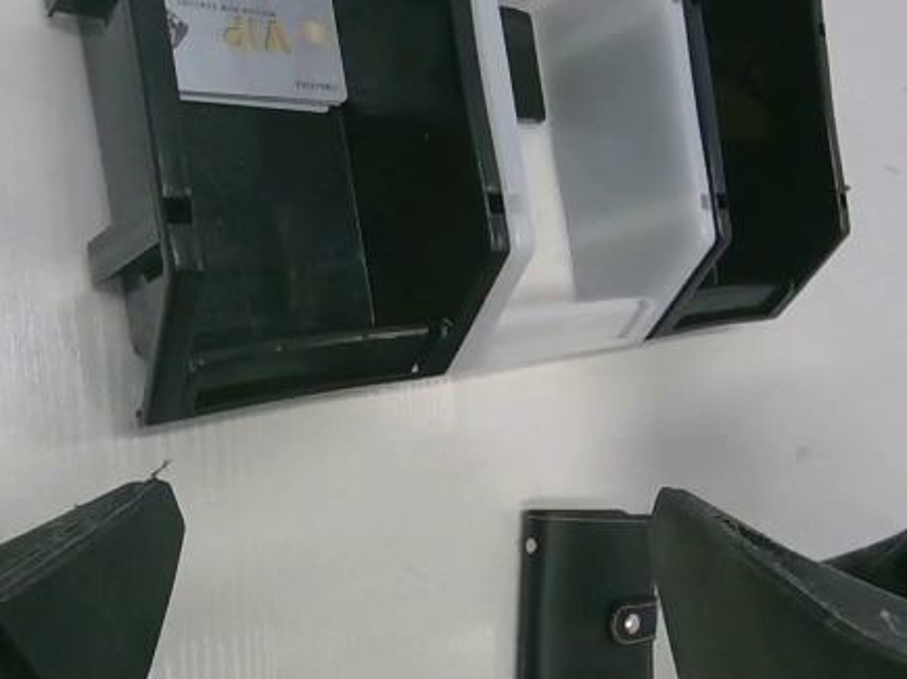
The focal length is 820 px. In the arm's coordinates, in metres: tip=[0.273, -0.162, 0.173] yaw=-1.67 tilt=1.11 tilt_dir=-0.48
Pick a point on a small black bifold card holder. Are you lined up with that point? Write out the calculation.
Small black bifold card holder: pixel (588, 590)
Where the gripper would land if lowered straight down: (142, 488)
Offset right in the picture ≈ 0.202 m
Offset up in the picture ≈ -0.047 m
Picture right, in the arm's axes = (cos(yaw), sin(yaw)) = (cos(-1.67), sin(-1.67)) = (-0.099, -0.995)
Picture up, in the arm's axes = (-sin(yaw), cos(yaw)) = (0.995, -0.099)
Move = offset right · picture right + offset up · picture up = 0.202 · (-0.099, -0.995) + (-0.047) · (0.995, -0.099) = (-0.067, -0.196) m
Goal = tip + move = (0.273, -0.162) + (-0.067, -0.196) = (0.206, -0.358) m
Length of the move = √((-0.067)² + (-0.196)²) = 0.207 m
Lined up (within 0.02 m)? 0.207 ≥ 0.02, so no
